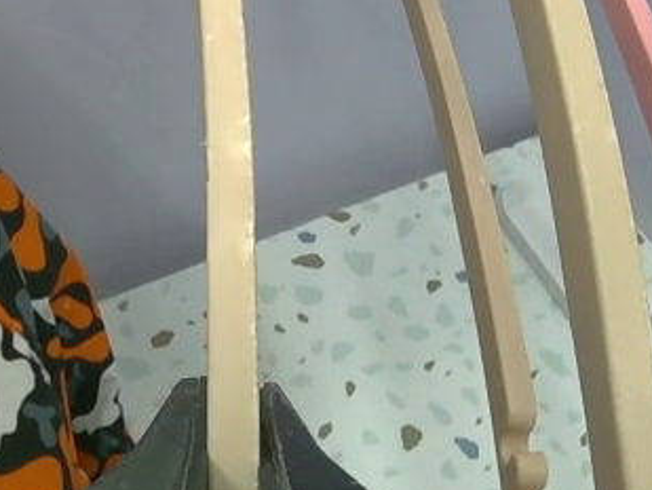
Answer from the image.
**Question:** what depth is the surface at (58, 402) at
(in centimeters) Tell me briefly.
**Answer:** From the viewpoint of this photo, the surface at (58, 402) is 36.0 cm away.

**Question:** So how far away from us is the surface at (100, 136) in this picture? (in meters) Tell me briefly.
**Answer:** In this image, the depth of the surface at (100, 136) is roughly 0.592 m.

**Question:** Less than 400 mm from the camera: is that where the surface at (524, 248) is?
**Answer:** No

